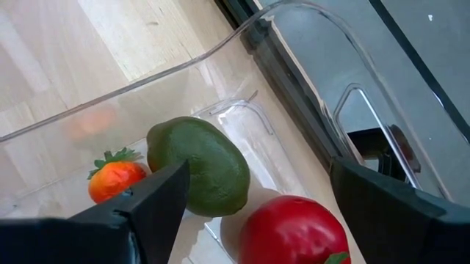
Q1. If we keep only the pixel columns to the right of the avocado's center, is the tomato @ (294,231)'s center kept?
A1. yes

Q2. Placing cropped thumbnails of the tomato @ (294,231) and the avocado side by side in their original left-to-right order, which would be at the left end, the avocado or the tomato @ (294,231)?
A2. the avocado

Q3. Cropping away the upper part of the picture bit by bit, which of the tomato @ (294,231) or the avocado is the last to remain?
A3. the tomato

